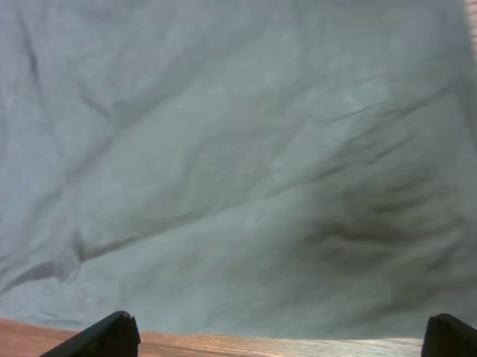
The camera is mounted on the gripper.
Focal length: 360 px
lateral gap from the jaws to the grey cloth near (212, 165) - Left: 5 cm
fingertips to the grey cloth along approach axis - 16 cm
